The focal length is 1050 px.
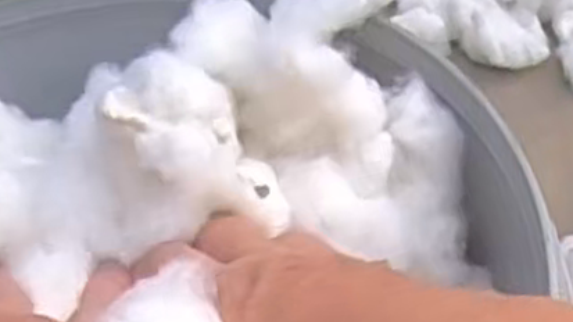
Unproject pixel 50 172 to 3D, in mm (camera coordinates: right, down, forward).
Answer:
(-82, 4, 377)

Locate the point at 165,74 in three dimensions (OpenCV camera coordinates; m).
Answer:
(-0.039, -0.029, 0.351)

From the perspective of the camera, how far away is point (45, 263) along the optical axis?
0.359 m

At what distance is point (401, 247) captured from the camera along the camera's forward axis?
37.0cm

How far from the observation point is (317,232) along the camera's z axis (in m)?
0.370

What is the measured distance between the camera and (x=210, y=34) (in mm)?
389

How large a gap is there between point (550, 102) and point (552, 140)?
40mm

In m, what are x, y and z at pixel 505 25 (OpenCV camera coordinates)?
(0.196, -0.121, 0.922)

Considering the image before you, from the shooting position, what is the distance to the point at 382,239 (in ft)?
1.208

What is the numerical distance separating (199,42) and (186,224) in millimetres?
75

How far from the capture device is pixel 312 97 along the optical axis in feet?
1.220

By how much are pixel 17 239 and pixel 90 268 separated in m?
0.029

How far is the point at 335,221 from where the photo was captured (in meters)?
0.370

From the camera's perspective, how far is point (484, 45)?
35.91 inches

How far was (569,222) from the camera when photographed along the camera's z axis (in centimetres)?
84.1
